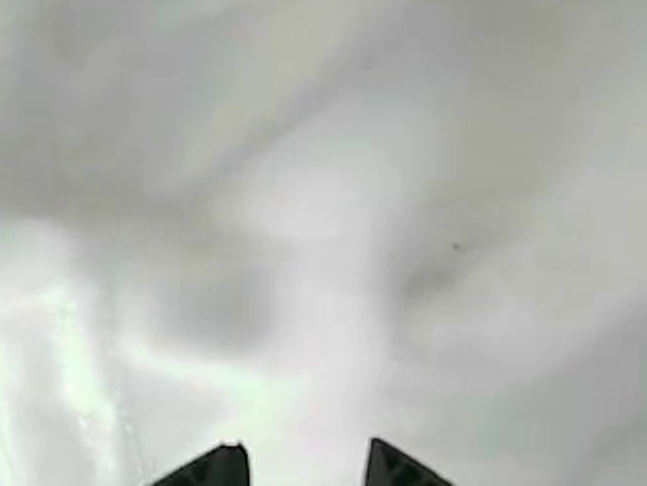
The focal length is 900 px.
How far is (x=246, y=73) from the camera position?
0.11m

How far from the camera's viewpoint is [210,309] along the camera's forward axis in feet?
0.44

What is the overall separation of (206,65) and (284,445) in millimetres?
71

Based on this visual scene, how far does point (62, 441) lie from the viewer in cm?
14.7

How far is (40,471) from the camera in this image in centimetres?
15.0

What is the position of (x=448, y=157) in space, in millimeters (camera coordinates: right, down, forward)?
(17, -12, 124)

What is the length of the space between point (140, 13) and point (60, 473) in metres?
0.08

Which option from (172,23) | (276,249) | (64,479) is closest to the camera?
(172,23)

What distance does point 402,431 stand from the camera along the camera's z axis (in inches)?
6.16

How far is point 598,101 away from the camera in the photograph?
122 mm

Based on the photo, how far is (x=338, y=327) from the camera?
5.51 inches

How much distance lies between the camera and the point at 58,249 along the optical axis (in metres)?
0.12

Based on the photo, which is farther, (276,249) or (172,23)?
(276,249)

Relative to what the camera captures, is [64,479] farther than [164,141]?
Yes

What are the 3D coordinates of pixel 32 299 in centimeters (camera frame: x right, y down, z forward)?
(-4.2, 0.8, 12.9)

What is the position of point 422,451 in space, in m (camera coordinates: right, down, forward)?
(0.018, 0.037, 0.160)

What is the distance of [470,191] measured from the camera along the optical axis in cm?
12.8

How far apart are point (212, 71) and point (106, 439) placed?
6.8 centimetres

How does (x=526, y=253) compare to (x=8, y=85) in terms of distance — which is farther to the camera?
(x=526, y=253)

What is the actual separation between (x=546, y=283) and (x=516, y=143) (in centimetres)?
2.7

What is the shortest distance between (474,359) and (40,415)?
0.07m

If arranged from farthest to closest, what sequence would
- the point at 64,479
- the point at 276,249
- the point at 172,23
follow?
the point at 64,479 > the point at 276,249 > the point at 172,23

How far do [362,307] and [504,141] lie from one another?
0.109ft
